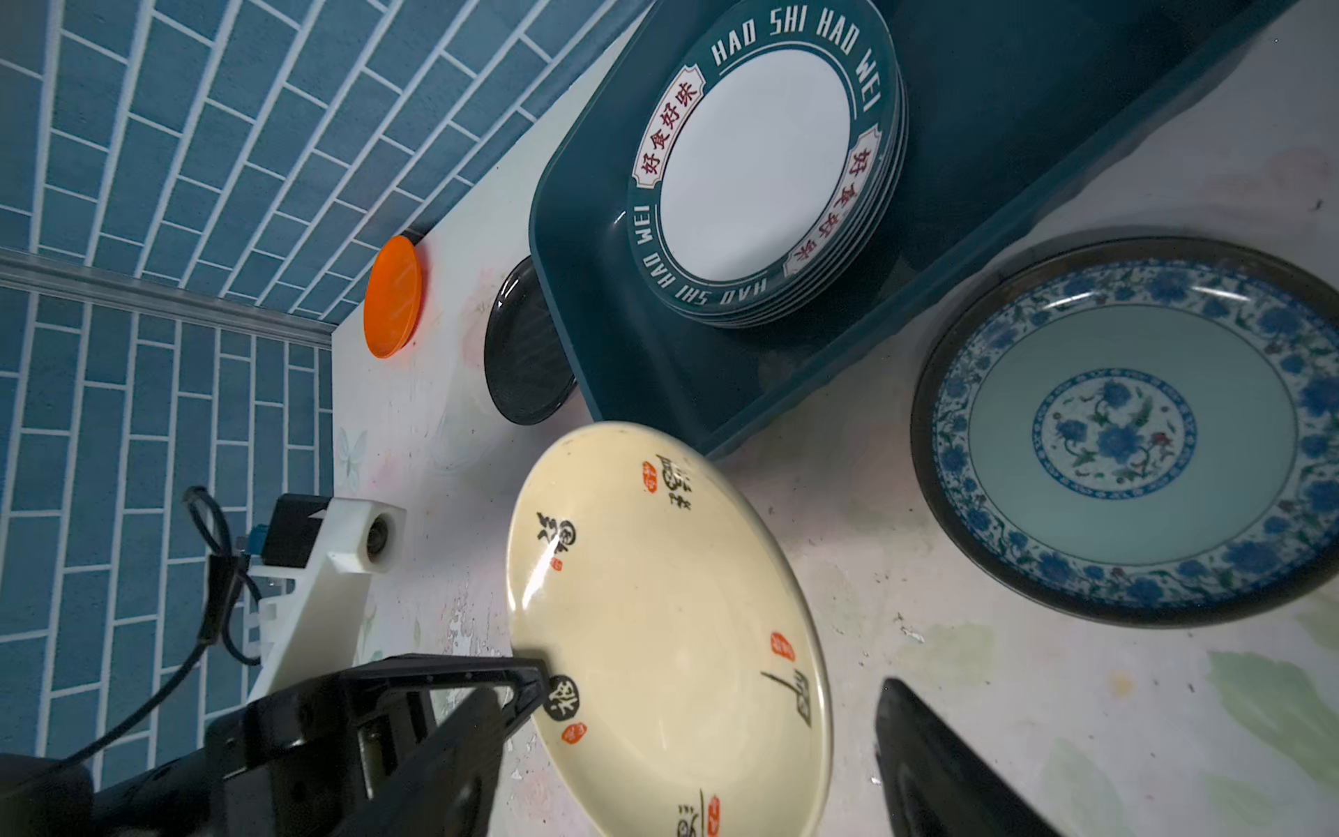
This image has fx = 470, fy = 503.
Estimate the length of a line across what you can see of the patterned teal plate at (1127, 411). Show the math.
Actual span ≈ 15.1 cm
Edge pixels: (1125, 240), (1125, 623)
Apparent span = 623 − 240 = 383 px
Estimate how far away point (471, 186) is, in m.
0.593
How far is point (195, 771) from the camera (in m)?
0.167
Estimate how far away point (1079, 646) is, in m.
0.213
